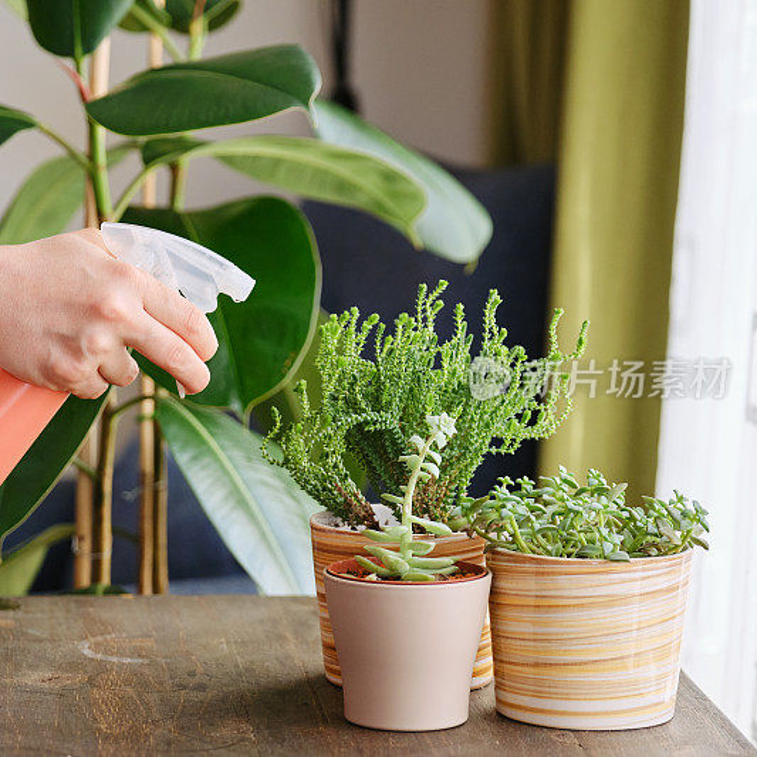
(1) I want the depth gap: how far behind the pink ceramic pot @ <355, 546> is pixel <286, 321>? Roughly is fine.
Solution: 0.32 m
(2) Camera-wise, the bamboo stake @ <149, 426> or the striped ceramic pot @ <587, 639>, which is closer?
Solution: The striped ceramic pot
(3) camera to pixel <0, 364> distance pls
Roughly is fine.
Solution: 0.99 m
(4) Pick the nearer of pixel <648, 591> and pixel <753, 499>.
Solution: Pixel <648, 591>
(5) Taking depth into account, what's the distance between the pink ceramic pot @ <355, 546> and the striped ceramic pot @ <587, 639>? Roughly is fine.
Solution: 0.15 m
